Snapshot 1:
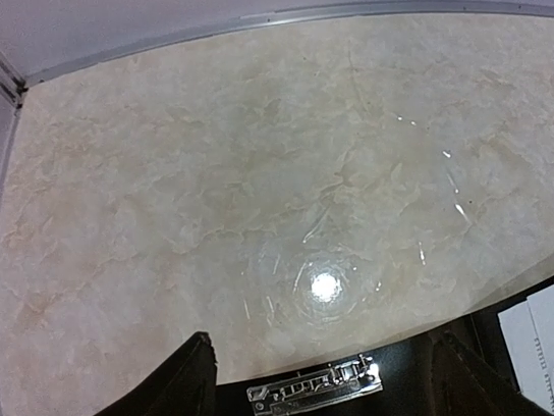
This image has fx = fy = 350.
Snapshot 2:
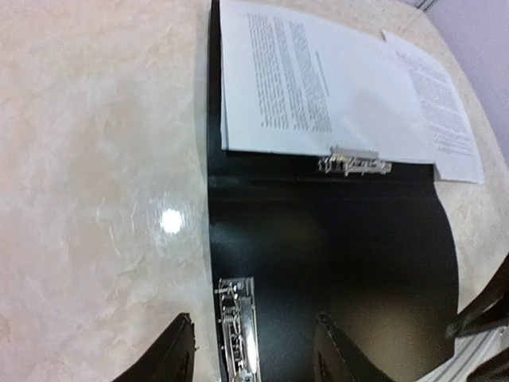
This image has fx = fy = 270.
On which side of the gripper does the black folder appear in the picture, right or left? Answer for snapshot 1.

Right.

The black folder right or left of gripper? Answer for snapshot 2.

Right.

